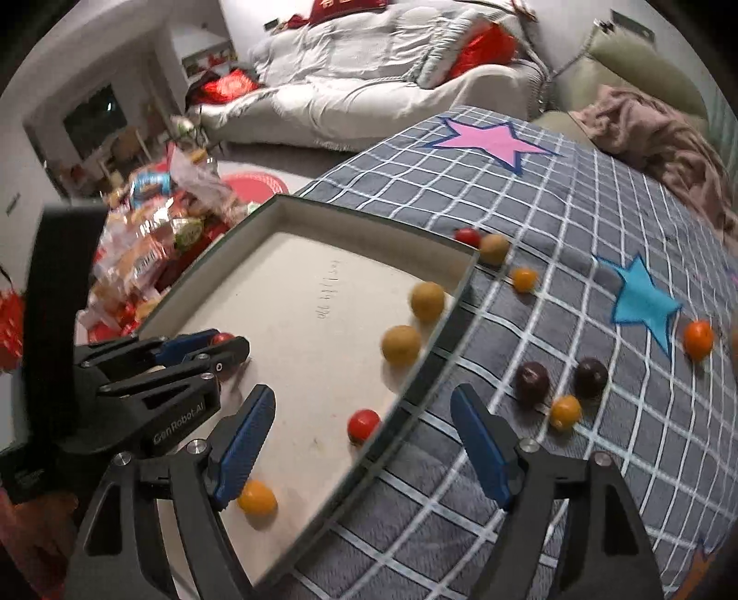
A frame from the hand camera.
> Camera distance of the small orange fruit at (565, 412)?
about 12.9 cm
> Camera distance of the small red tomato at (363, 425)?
about 14.5 cm
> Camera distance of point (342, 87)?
about 106.9 cm
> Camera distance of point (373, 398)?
about 17.0 cm
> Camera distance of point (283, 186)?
about 74.0 cm
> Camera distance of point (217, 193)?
about 58.9 cm
